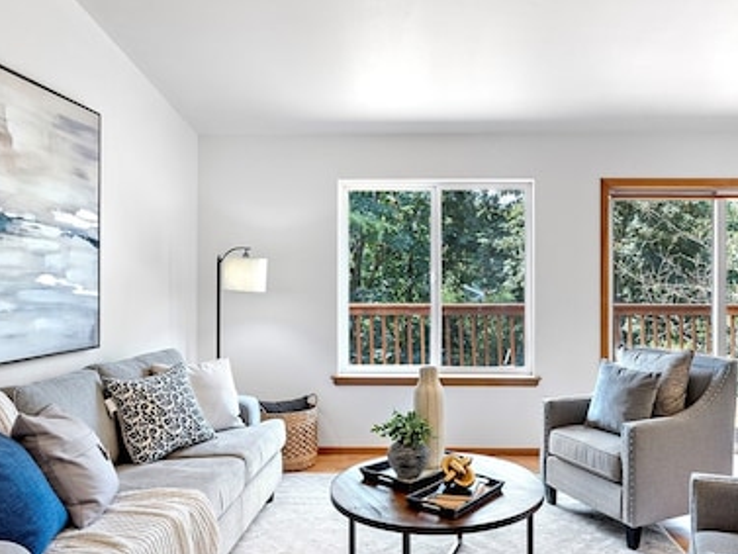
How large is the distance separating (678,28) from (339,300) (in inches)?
109

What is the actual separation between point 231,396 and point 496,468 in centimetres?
159

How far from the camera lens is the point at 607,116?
397 cm

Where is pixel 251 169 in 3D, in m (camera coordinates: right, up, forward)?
(-0.84, 0.78, 4.59)

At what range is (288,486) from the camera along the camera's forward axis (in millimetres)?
3725

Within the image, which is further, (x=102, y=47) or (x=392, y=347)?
(x=392, y=347)

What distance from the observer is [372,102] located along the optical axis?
13.2ft

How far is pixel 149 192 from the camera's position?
3916 mm

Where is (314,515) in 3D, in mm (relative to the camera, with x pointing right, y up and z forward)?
(-285, -1289, 3228)

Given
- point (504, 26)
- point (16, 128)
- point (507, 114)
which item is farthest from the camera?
point (507, 114)

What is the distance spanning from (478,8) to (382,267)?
202cm

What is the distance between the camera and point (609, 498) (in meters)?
2.75

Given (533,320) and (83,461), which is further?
(533,320)

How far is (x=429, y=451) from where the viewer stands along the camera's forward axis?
8.16 ft

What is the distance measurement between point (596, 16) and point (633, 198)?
1.65m

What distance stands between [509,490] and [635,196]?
110 inches

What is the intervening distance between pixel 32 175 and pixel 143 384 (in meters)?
1.03

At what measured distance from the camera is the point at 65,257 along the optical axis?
118 inches

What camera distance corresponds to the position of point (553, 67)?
348 cm

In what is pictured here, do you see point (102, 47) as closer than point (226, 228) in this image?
Yes

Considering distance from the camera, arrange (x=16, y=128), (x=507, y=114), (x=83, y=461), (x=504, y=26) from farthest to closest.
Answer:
(x=507, y=114) → (x=504, y=26) → (x=16, y=128) → (x=83, y=461)

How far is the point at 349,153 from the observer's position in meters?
4.49

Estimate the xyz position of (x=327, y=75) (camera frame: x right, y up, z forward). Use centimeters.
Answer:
(-23, 121, 373)
